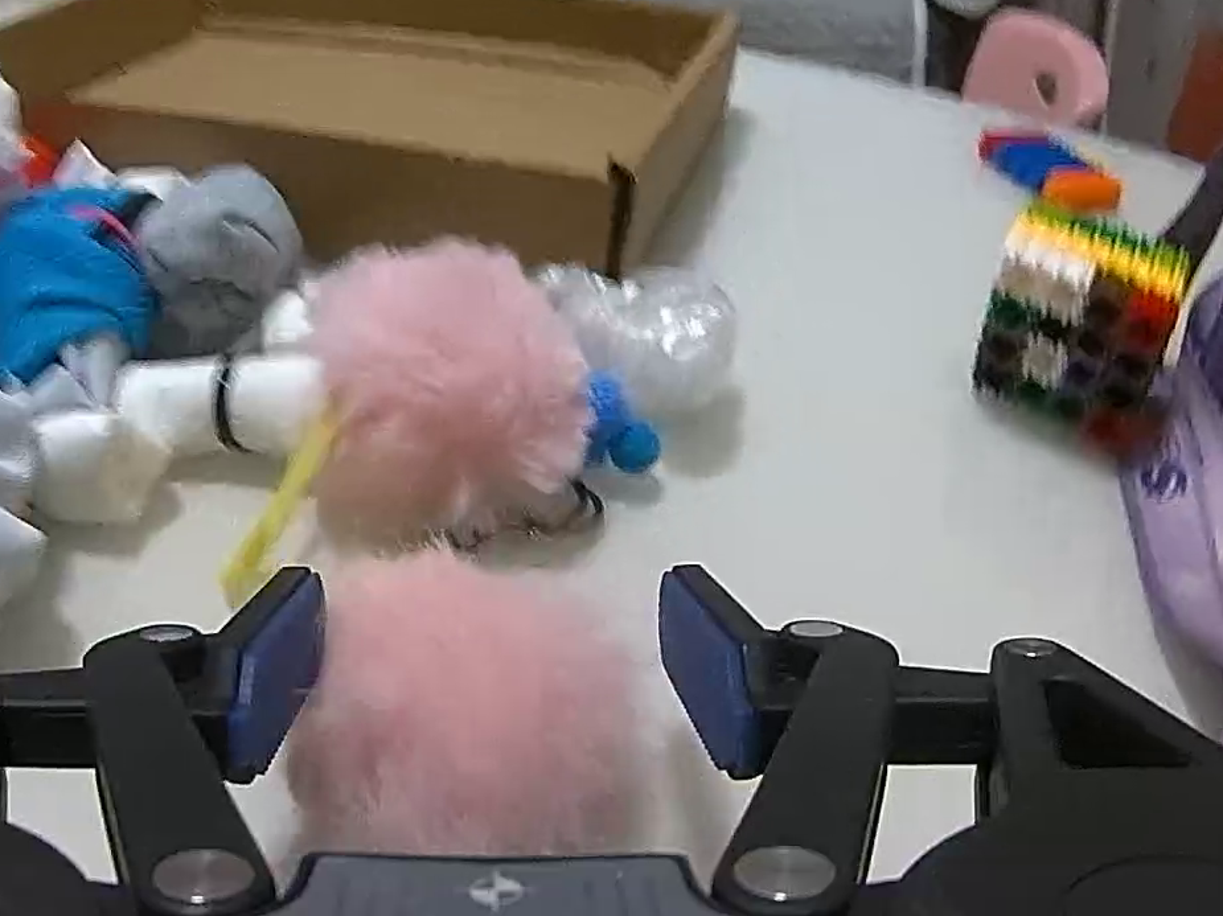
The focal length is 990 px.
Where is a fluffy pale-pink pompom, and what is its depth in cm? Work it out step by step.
Position in the image: (450, 369)
Edge pixels: (328, 390), (585, 381)
Apparent size = sqrt((585 - 328)**2 + (390 - 381)**2) = 257 px
Physical size ~ 5.2 cm
Distance = focal length * physical size / apparent size = 990 * 5.2 / 257 = 20.0 cm
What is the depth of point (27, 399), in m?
0.20
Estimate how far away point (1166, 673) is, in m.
0.18
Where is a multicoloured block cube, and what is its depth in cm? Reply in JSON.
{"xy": [1082, 309], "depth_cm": 22.0}
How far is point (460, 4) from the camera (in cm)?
46.9
